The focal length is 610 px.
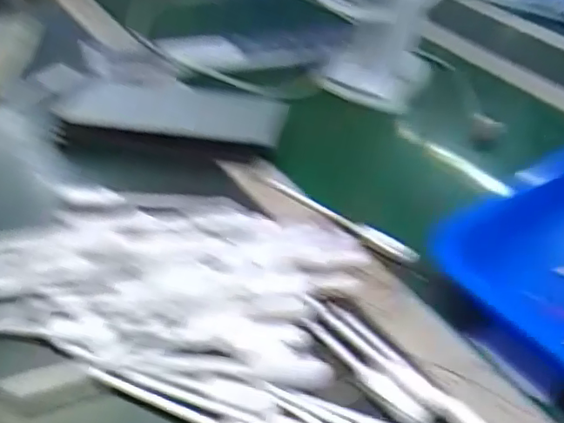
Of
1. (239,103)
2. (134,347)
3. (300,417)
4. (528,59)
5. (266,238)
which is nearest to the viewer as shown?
(300,417)

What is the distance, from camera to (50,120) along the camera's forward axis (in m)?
0.595

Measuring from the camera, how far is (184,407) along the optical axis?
37.4 centimetres

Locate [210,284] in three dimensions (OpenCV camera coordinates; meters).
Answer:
(-0.050, 0.051, 0.436)

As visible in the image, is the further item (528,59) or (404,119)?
(528,59)

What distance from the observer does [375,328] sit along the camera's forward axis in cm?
42.2

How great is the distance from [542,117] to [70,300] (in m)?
0.553

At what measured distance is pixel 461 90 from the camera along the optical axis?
0.746m

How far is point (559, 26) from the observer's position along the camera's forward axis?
3.070 ft

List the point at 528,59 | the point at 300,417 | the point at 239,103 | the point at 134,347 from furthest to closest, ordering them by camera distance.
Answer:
the point at 528,59, the point at 239,103, the point at 134,347, the point at 300,417

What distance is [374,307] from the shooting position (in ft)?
1.420

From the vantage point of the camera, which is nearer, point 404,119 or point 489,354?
point 489,354

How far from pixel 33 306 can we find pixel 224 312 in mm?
131

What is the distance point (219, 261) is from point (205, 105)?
0.271m

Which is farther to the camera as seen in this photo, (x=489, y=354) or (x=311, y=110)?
(x=311, y=110)

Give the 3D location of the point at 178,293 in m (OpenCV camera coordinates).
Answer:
(-0.071, 0.057, 0.433)

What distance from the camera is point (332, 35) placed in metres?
0.812

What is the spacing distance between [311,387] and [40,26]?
0.637 metres

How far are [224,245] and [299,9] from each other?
19.01 inches

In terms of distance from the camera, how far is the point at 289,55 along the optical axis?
751 millimetres

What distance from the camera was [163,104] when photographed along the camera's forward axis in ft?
2.242

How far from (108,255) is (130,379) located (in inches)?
4.30

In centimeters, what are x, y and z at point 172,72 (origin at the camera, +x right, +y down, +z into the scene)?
(-12.1, -15.5, 69.9)
